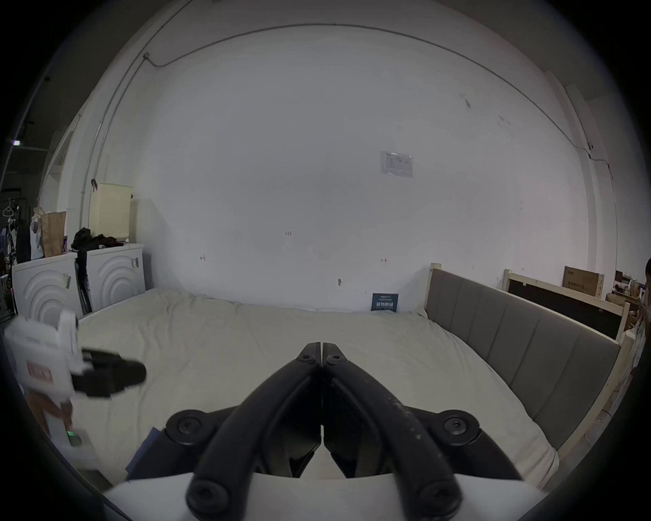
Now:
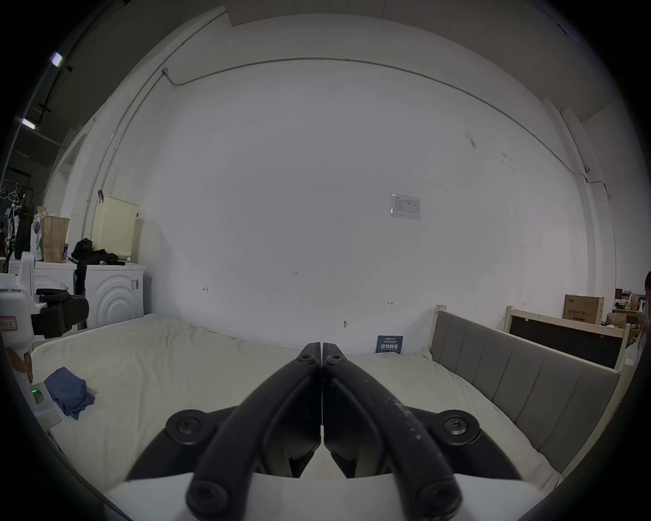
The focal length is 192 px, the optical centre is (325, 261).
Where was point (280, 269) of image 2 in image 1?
[273, 230]
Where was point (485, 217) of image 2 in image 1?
[481, 178]
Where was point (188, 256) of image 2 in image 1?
[183, 228]
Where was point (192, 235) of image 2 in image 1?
[186, 207]
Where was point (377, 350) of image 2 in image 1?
[373, 308]
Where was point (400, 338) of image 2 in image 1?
[395, 296]
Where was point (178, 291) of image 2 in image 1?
[177, 263]
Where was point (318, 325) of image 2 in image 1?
[313, 284]
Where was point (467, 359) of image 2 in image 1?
[460, 316]
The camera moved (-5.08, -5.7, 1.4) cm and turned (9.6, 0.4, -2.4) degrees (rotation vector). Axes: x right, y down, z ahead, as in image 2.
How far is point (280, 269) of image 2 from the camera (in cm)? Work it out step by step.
Match in image 1: (273, 230)
Lens distortion: small
Corrected for the turn = (273, 230) rotated by (-9.6, -0.4, 2.4) degrees = (273, 260)
Parallax in y = 260 - 269 = -9 px, too small to triangulate
Depth by eye ≈ 117.5 cm
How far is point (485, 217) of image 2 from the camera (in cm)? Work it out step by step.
Match in image 1: (481, 178)
Lens distortion: too large to triangulate
Depth by eye ≈ 117.9 cm
